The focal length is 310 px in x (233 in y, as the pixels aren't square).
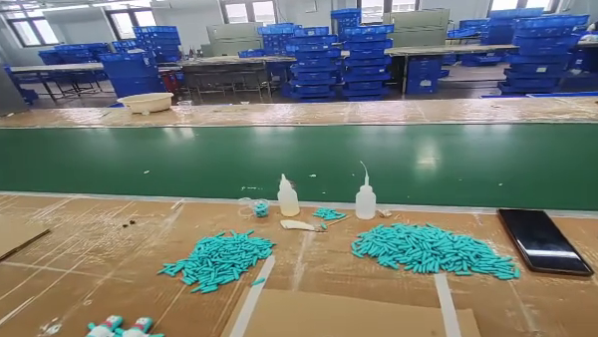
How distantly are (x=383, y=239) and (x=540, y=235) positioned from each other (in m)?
0.254

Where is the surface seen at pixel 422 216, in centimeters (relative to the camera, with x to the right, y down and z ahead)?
(22.8, 11.6, 56.7)

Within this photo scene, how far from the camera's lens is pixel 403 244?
0.484 m

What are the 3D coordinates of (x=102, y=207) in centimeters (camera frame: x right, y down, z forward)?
(-43.8, 11.4, 71.8)

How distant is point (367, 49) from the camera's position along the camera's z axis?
3.483 metres

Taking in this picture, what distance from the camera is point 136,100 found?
1656 mm

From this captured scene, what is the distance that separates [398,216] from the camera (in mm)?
570

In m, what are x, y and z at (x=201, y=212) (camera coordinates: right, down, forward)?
(-0.199, 0.118, 0.650)

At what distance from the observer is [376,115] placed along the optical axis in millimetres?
1210

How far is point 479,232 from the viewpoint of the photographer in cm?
51.5

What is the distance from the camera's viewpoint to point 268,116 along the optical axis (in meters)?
1.334

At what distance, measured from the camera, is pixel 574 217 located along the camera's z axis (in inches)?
21.06

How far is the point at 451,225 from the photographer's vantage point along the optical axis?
538 millimetres
